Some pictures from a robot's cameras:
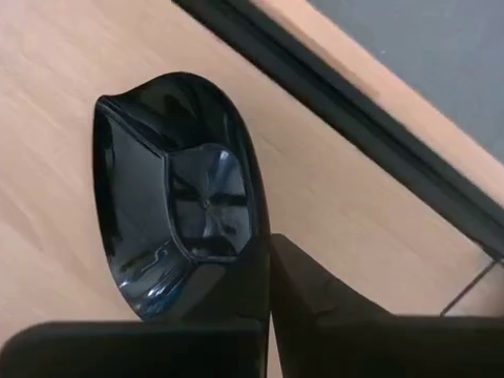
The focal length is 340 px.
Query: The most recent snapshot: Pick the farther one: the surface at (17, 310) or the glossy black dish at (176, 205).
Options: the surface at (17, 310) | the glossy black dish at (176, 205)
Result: the surface at (17, 310)
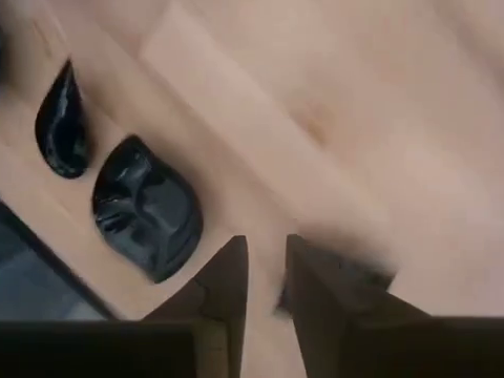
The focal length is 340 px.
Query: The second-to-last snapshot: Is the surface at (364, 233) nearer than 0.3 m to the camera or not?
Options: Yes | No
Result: Yes
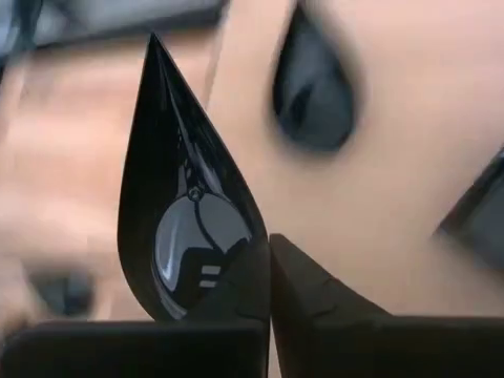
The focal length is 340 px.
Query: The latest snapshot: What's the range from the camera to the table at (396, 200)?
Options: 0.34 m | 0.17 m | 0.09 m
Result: 0.17 m
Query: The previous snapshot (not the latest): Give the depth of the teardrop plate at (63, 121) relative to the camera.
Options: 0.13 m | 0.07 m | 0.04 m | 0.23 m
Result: 0.23 m
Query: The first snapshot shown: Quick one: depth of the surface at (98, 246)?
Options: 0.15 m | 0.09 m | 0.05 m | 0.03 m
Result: 0.15 m
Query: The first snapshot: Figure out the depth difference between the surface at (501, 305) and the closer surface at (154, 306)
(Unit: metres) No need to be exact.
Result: 0.02 m
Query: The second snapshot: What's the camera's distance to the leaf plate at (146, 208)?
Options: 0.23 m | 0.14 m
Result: 0.23 m
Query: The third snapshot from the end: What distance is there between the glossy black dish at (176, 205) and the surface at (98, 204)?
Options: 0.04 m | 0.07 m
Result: 0.04 m
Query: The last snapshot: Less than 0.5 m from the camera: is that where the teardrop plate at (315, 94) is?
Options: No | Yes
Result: Yes
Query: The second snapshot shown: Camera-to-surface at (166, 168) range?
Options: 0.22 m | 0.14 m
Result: 0.22 m
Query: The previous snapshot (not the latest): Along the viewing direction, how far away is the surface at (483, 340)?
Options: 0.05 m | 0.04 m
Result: 0.04 m
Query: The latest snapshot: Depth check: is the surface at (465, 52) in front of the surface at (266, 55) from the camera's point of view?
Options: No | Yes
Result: Yes
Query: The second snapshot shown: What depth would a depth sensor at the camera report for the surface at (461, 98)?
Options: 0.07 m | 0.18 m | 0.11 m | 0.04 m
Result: 0.18 m
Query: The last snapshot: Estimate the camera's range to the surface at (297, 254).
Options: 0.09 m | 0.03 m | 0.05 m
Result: 0.09 m
